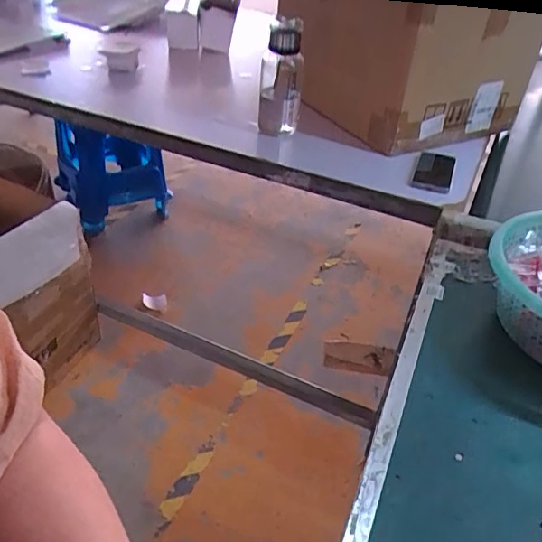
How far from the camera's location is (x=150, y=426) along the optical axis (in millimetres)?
1392

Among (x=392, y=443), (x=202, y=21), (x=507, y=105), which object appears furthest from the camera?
(x=202, y=21)

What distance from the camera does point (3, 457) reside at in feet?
0.963

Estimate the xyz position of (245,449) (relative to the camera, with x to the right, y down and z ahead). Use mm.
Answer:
(-69, 479, 1363)

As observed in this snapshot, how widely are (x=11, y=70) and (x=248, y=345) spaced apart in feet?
3.433

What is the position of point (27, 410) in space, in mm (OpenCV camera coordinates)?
(-145, 83, 303)

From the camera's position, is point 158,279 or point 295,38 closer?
point 295,38

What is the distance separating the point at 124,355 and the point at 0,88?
31.40 inches

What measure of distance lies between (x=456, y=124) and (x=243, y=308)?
3.325ft

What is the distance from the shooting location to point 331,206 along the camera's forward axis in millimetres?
2285

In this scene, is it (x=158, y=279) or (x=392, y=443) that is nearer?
(x=392, y=443)

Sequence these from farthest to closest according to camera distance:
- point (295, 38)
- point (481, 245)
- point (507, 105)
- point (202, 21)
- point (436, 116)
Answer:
point (202, 21)
point (507, 105)
point (436, 116)
point (295, 38)
point (481, 245)

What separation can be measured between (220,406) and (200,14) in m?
1.214

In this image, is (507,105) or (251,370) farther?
(251,370)

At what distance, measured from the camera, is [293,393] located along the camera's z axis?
137.5cm

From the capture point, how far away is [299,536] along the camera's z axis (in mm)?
1184

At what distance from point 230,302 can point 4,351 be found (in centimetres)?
159.7

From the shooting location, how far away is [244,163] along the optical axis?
100.6 centimetres

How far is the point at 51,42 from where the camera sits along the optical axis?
1.561 metres

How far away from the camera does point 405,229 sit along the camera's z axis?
6.709 feet

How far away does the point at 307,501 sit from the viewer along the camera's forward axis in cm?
124.0

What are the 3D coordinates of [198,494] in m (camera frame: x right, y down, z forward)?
(-0.180, 0.554, 1.258)

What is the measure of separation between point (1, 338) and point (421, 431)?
16.07 inches
